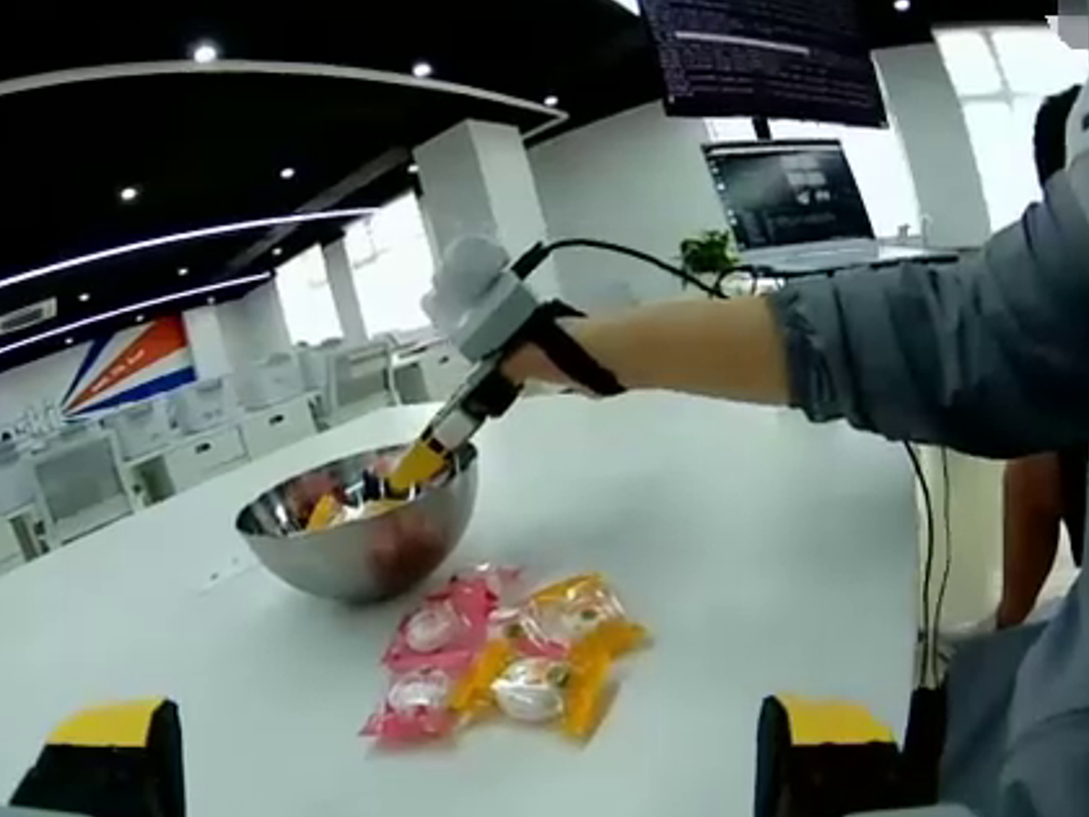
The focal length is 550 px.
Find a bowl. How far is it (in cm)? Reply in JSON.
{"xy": [366, 558], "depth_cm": 35.1}
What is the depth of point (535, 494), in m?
0.56
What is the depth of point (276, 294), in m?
6.05
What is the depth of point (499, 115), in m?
4.46
